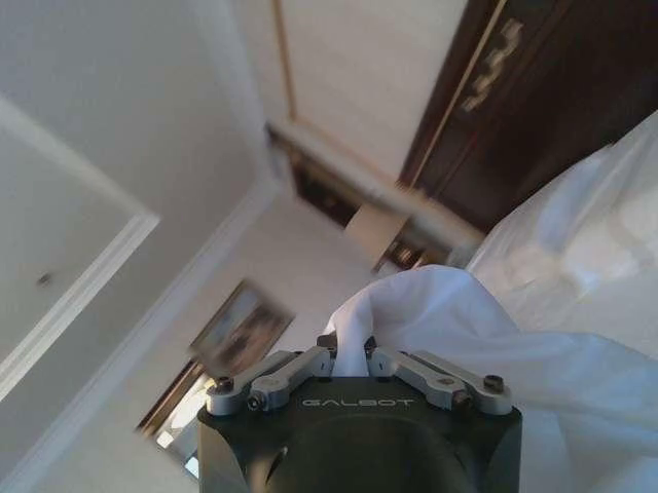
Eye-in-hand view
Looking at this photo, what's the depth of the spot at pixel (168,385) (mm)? 3579
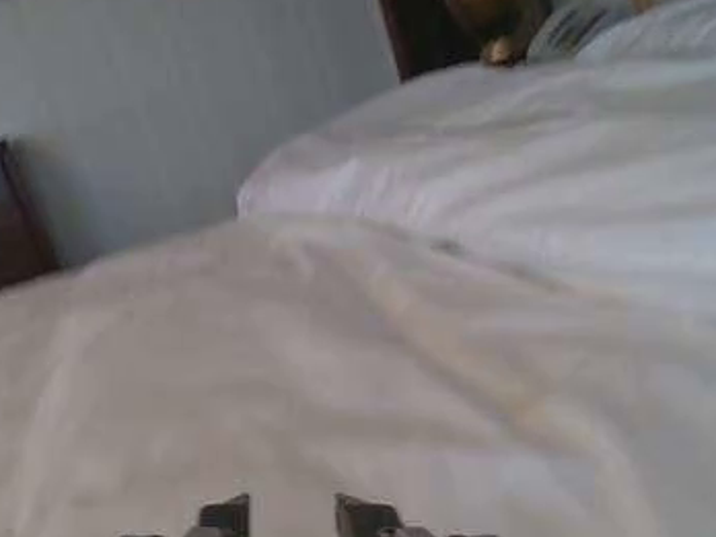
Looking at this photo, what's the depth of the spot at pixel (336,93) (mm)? 3403
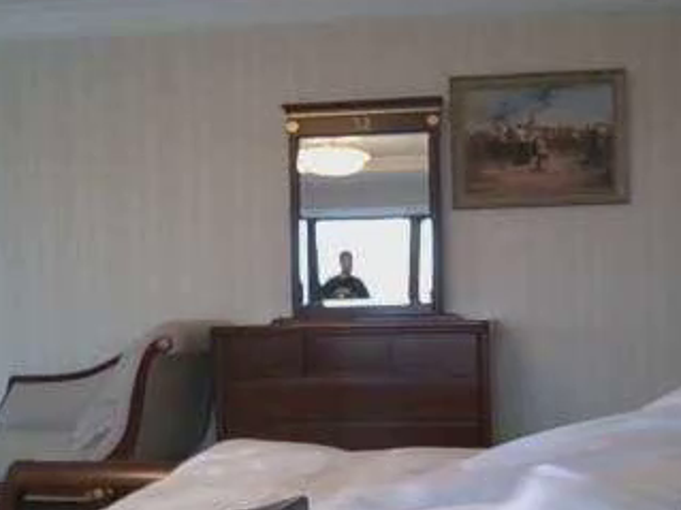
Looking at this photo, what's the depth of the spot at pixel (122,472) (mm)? 2056
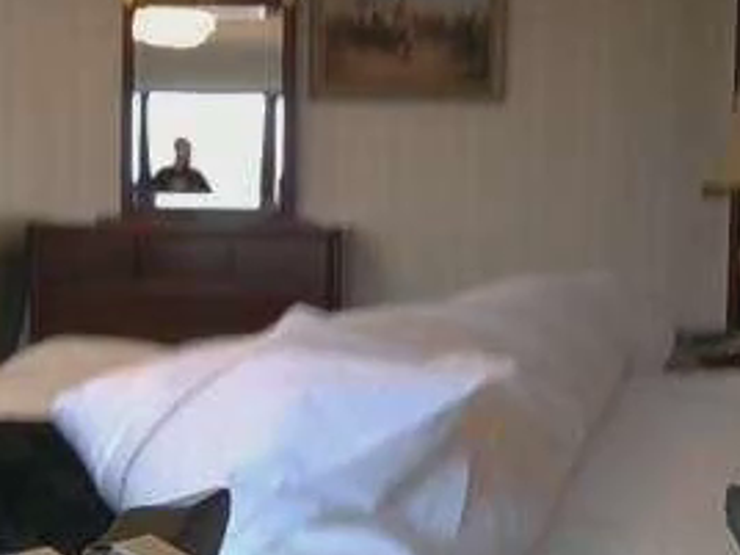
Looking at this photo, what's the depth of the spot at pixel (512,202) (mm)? 4412
